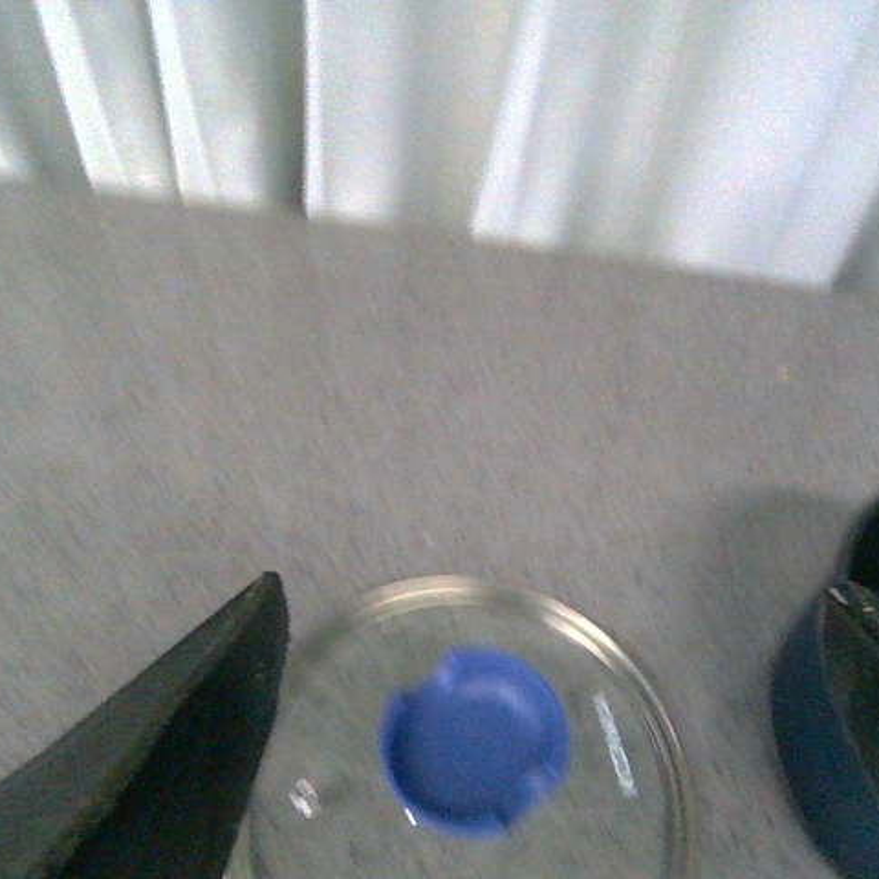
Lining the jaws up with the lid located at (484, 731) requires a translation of 1 centimeter to the left and 13 centimeters down.
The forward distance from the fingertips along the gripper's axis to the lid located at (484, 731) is 8 centimeters.
